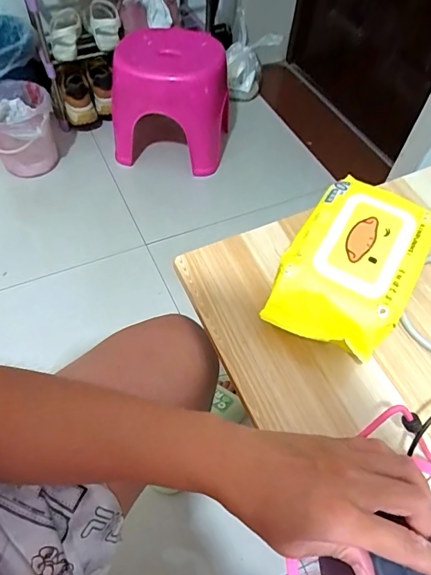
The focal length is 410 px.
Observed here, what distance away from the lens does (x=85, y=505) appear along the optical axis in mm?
315

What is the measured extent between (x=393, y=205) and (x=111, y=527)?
1.275 feet

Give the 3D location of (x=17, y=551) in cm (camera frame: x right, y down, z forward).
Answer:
(-15.5, 20.7, 29.1)

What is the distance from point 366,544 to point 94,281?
0.96 metres

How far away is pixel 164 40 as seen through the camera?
1.16 meters

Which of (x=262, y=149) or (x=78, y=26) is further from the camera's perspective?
(x=262, y=149)

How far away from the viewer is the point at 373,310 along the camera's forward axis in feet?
1.10

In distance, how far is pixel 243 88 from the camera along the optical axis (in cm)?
142.6

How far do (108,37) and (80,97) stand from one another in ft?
0.59

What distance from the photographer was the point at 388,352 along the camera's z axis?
14.27 inches

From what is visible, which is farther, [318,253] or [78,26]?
[78,26]

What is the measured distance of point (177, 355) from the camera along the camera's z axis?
0.37 meters

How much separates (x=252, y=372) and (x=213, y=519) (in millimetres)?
503

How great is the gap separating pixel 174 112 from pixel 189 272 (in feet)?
2.78

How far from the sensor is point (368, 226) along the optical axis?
36.6 cm

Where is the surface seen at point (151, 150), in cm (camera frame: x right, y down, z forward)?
(-19.2, -40.0, 124.2)

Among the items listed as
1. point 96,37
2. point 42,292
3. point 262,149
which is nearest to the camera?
point 42,292

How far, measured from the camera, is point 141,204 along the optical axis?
1.35m

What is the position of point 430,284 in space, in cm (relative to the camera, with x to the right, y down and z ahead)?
(20.4, -0.1, 40.5)

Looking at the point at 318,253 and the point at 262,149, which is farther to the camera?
the point at 262,149

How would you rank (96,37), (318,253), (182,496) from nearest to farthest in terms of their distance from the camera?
(318,253) → (182,496) → (96,37)

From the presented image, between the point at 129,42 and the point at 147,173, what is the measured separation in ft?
1.08

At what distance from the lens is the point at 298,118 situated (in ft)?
5.53
